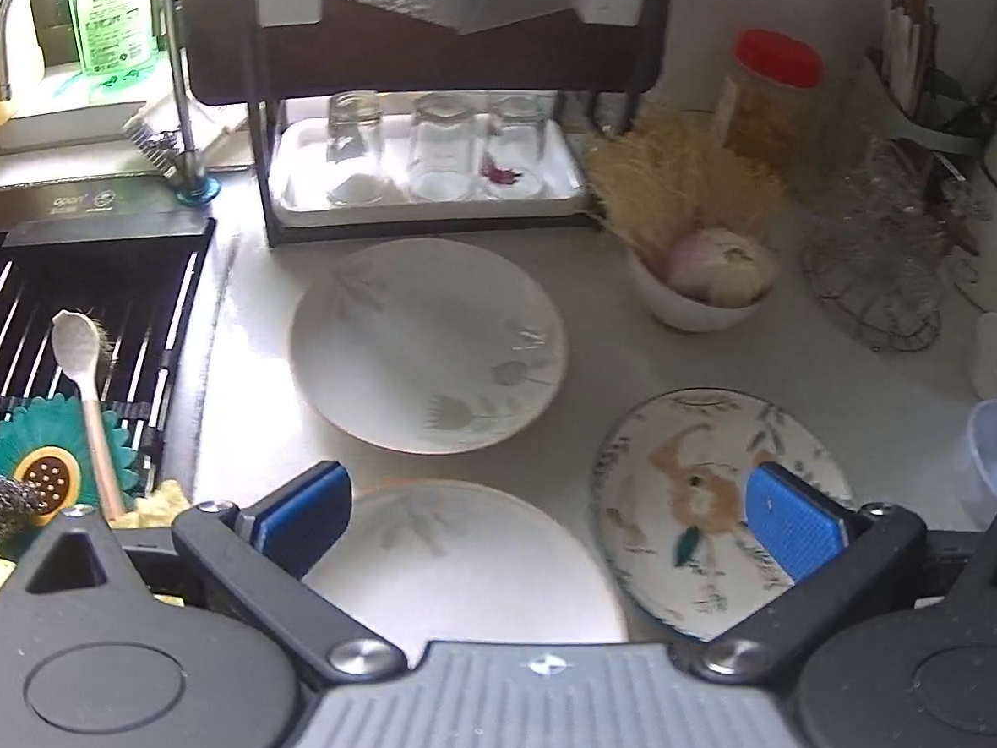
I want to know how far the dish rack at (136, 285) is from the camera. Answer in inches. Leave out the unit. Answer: 19.1
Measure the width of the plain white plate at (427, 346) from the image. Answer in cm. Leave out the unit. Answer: 18.4
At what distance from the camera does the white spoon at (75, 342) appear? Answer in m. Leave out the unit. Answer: 0.432
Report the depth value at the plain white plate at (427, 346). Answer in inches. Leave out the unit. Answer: 17.4
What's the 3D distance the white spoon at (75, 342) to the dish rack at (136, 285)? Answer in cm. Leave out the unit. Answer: 8.1
